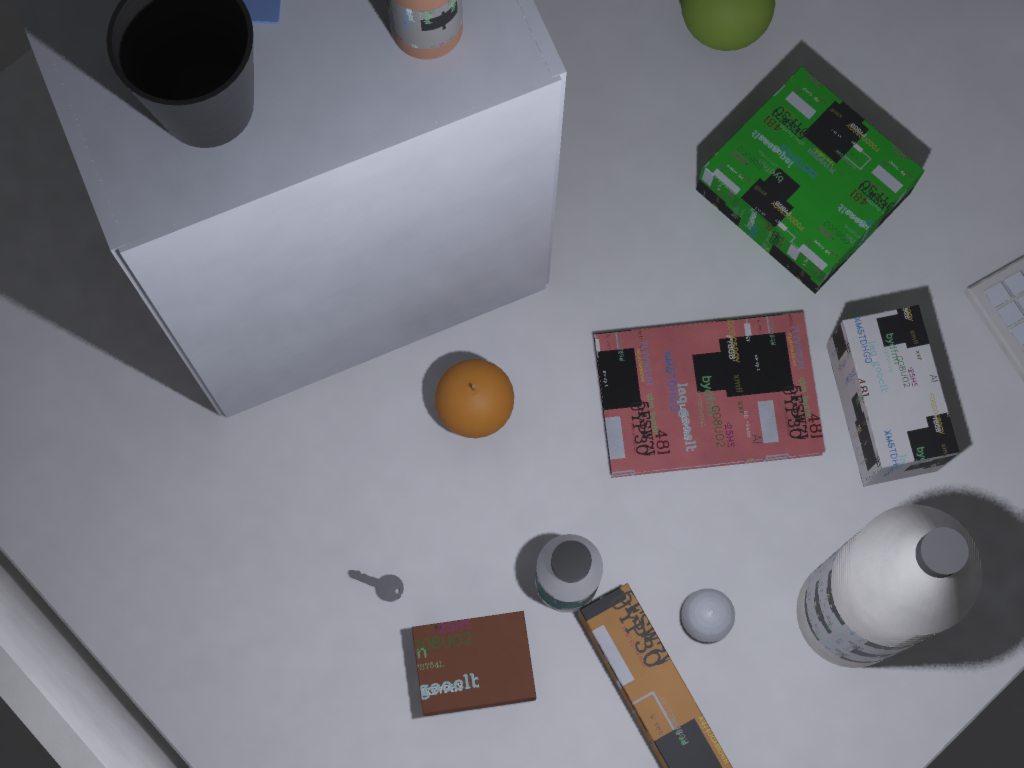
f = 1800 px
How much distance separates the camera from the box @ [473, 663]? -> 1.39 metres.
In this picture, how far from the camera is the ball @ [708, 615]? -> 1.39 metres.
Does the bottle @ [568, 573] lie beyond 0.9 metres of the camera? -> Yes.
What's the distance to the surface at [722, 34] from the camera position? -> 1.50 metres.
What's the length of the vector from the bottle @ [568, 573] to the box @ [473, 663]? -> 0.12 metres.
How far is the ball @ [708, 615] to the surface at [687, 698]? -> 0.07 metres.
